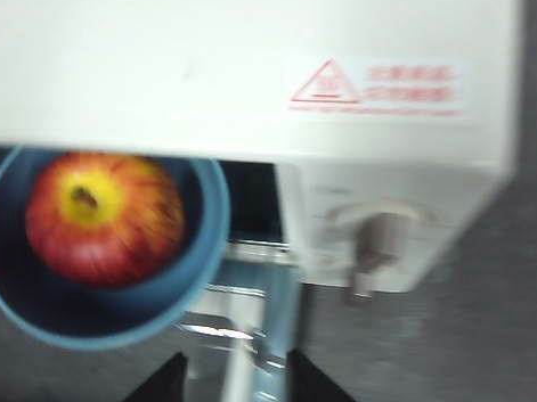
Taken left-right from the claw, the bowl at (32, 300) is located 9.8 centimeters left.
The fingertips would draw even with the bowl at (32, 300) after a forward move of 11.7 centimeters.
